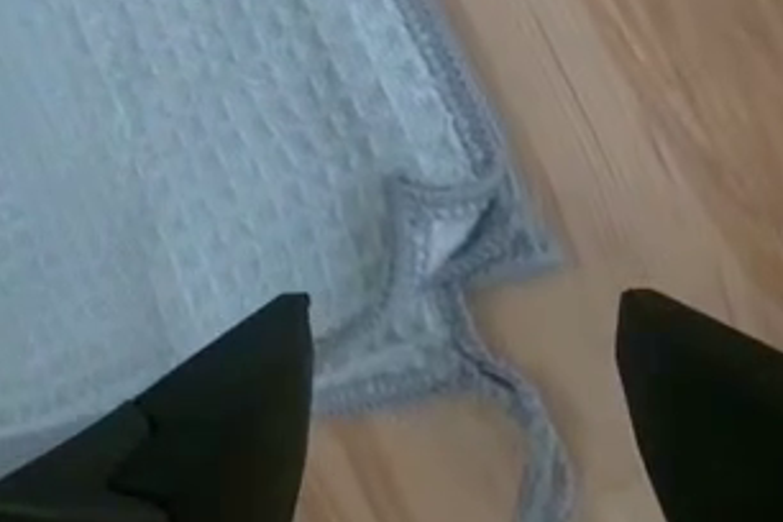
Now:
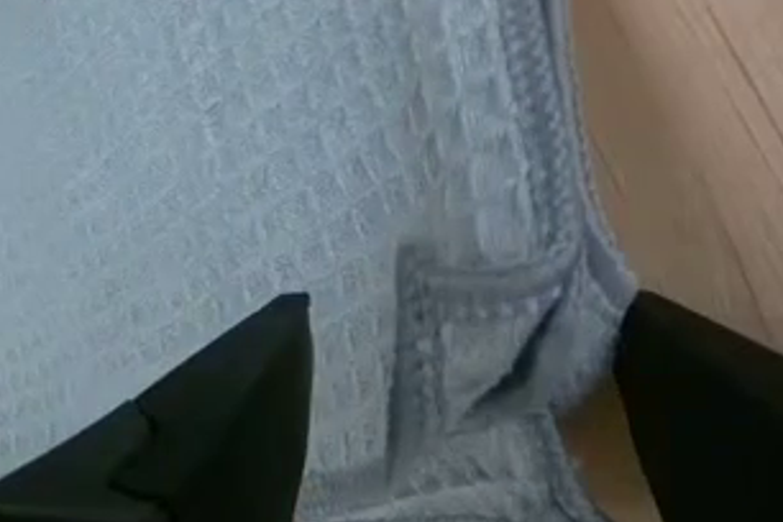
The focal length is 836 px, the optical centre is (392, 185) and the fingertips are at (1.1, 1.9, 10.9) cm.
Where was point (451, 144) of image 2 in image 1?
[372, 104]
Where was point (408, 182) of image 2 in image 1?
[311, 135]
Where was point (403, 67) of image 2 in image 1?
[305, 48]
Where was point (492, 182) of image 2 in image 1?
[424, 129]
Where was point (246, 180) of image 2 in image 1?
[156, 140]
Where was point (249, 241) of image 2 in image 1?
[162, 190]
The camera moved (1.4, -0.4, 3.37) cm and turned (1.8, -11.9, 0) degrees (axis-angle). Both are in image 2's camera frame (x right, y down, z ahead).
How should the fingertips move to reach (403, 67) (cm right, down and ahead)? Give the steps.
Match in image 1: (305, 48)
Lens distortion: small
Corrected for the turn = (305, 48) rotated by (-1.8, 11.9, 0) degrees = (479, 75)
Parallax in x = 479 − 403 = 76 px
Pixels from centre = 479 − 392 = 87 px
Depth = (focal length × move right − pixels from centre × move ahead) / parallax = (836 × 1.4 − 87 × 3.37) / 76 = (1170.4 − 293.19) / 76 = 877.21 / 76 = 11.5 cm
Right of the camera = (x − centre x) × depth / focal length = (403 − 392) × 11.5 / 836 = 0.2 cm
Down from the camera = (y − centre y) × depth / focal length = (67 − 185) × 11.5 / 836 = -1.6 cm
Offset = (right, down, depth) − fingertips = (0.2, -1.6, 11.5) − (1.1, 1.9, 10.9) = (-0.9, -3.5, 0.6) cm
If I closed now, would that point be between the fingertips? no
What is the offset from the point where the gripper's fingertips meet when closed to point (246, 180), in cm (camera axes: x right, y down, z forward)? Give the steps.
Match in image 1: (156, 140)
Lens distortion: small
Corrected for the turn = (156, 140) rotated by (-1.8, 11.9, 0) degrees = (336, 168)
Parallax in x = 336 − 246 = 90 px
Pixels from centre = 336 − 392 = -56 px
Depth = (focal length × move right − pixels from centre × move ahead) / parallax = (836 × 1.4 − (-56) × 3.37) / 90 = (1170.4 − (-188.72)) / 90 = 1359.12 / 90 = 15.1 cm
Right of the camera = (x − centre x) × depth / focal length = (246 − 392) × 15.1 / 836 = -2.6 cm
Down from the camera = (y − centre y) × depth / focal length = (180 − 185) × 15.1 / 836 = -0.1 cm
Offset = (right, down, depth) − fingertips = (-2.6, -0.1, 15.1) − (1.1, 1.9, 10.9) = (-3.7, -2.0, 4.2) cm
If I closed now, would that point be between the fingertips? no
